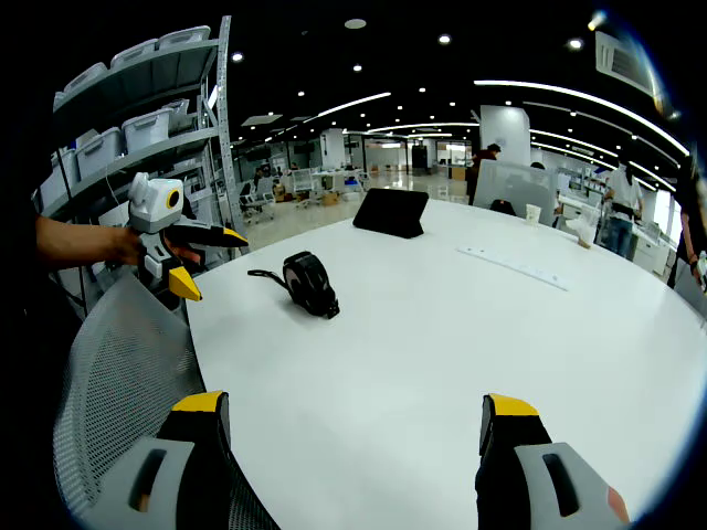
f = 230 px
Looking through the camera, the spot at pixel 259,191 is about 364 cm away.
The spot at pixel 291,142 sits 487 cm from the camera.
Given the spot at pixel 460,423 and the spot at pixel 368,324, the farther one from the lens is the spot at pixel 368,324.
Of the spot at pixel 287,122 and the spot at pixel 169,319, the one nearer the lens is the spot at pixel 169,319.
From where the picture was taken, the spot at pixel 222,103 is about 66 cm away.
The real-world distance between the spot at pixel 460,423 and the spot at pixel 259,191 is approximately 427 cm.
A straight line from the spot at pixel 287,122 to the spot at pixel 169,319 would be 565 cm long.
